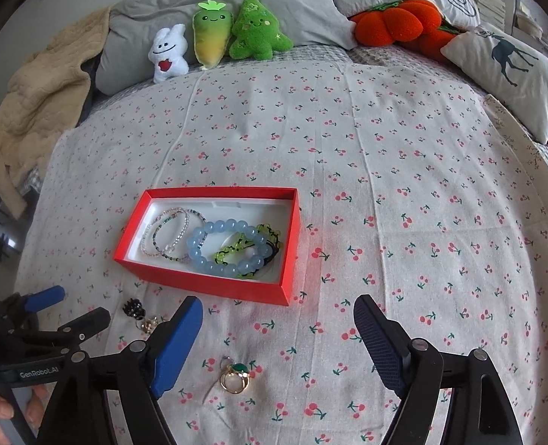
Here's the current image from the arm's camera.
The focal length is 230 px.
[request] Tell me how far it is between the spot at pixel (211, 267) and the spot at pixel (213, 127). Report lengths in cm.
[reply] My estimate is 26.7 centimetres.
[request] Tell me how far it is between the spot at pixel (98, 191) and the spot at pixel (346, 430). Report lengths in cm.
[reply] My estimate is 49.6 centimetres.
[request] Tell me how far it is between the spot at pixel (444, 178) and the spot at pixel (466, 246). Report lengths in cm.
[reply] My estimate is 10.3 centimetres.
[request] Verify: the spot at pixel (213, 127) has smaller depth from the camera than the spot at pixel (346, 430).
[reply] No
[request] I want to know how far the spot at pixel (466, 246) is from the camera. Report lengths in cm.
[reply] Somewhere near 19.9 centimetres.
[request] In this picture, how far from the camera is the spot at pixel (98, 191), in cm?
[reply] About 33.6 centimetres from the camera.
